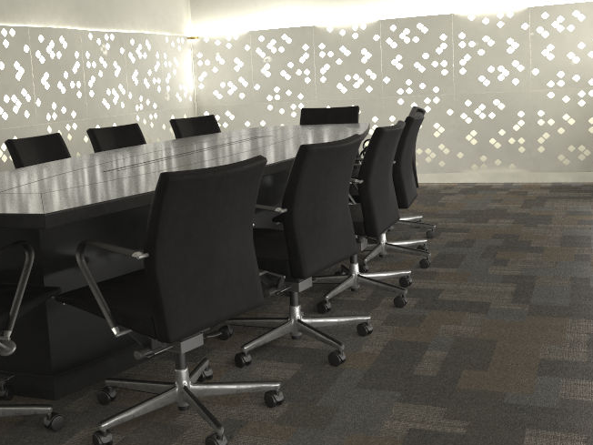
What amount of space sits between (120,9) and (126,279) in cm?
444

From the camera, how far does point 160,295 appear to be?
206cm

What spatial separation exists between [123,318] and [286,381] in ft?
2.26

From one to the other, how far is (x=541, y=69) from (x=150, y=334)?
203 inches

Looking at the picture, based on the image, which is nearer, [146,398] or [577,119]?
[146,398]

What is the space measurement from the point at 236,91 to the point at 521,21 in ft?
8.28

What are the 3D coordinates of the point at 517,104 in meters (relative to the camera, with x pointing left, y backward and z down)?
(-1.76, -6.55, -0.95)

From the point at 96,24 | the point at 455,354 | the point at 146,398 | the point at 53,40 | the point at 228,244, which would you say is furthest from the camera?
the point at 96,24

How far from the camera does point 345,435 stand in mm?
2232

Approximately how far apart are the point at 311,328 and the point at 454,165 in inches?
166

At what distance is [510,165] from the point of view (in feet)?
22.3

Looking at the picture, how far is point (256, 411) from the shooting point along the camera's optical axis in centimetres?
241

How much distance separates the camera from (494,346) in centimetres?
289

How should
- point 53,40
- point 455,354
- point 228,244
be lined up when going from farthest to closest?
point 53,40 → point 455,354 → point 228,244

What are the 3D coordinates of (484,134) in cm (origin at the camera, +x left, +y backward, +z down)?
(-153, -669, -72)

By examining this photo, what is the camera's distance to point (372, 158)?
325cm

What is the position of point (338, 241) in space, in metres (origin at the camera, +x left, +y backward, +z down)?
(-0.15, -2.88, 0.07)

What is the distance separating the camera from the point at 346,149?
9.09ft

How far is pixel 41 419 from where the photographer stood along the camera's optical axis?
2.40 metres

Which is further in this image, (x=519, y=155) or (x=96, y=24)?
(x=519, y=155)

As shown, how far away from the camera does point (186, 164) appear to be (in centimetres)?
316

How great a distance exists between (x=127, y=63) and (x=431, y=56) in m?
2.49

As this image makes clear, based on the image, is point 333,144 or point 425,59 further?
point 425,59
